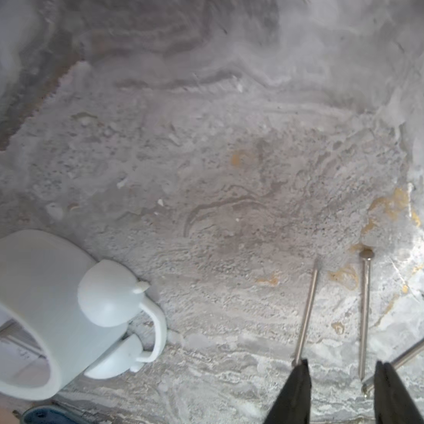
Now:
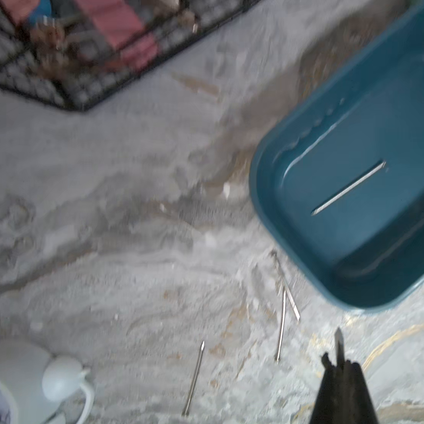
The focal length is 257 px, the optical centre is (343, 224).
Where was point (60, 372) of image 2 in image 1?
[105, 287]
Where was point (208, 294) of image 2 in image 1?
[322, 160]
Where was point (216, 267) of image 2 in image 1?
[337, 89]
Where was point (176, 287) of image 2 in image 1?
[253, 141]
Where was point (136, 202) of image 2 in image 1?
out of view
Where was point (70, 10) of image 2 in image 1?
out of view
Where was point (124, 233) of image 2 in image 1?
[122, 2]
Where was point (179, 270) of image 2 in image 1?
[254, 100]
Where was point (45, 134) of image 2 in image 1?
out of view
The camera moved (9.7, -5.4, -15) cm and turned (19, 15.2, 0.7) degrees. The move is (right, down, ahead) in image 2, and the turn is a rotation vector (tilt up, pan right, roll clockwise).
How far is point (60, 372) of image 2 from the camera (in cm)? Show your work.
In image 1: (105, 287)
Lens distortion: small, but non-square pixels can throw off triangulation
Depth: about 23.3 cm
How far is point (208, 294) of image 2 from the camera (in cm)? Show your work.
In image 1: (322, 160)
Lens distortion: small, but non-square pixels can throw off triangulation
Depth: about 25.7 cm
